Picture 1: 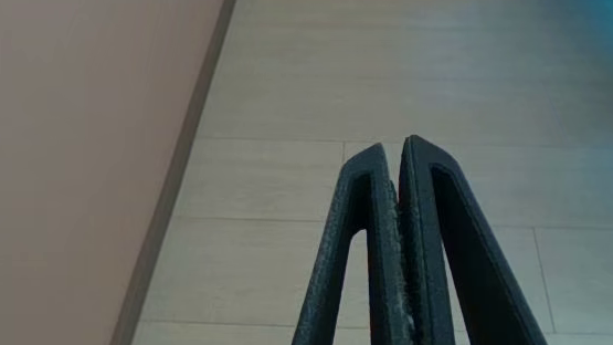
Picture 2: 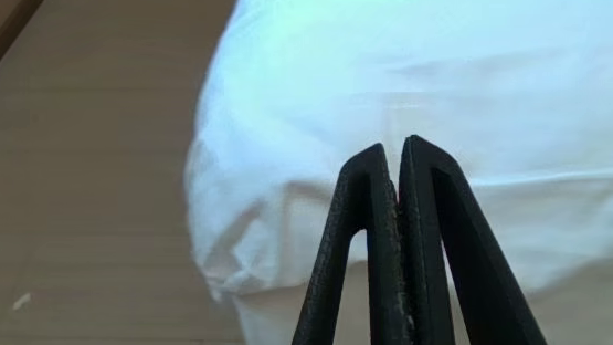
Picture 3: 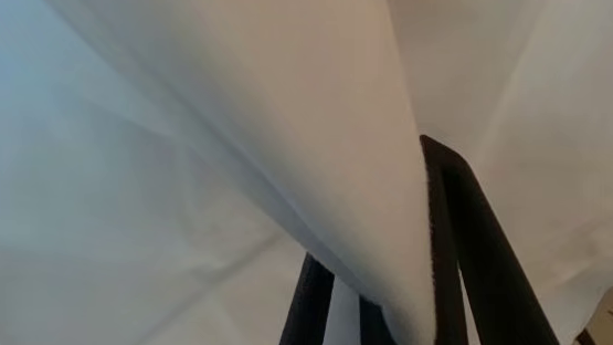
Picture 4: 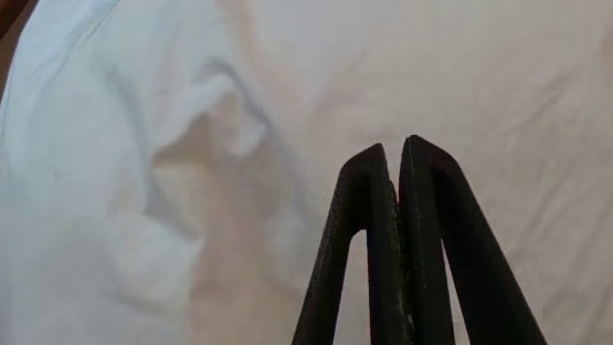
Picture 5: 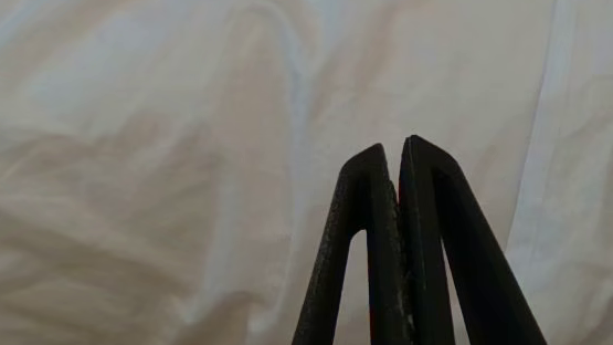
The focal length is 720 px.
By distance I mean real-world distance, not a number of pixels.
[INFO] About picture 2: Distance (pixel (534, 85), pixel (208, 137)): 0.19 m
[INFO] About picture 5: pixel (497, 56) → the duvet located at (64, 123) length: 0.23 m
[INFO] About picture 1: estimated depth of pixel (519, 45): 1.47 m
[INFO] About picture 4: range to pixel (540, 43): 0.34 m
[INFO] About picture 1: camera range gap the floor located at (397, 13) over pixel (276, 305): 0.58 m
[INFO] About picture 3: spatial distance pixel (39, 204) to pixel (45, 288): 0.02 m
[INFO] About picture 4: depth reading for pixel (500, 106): 0.34 m
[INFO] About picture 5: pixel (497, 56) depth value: 0.36 m
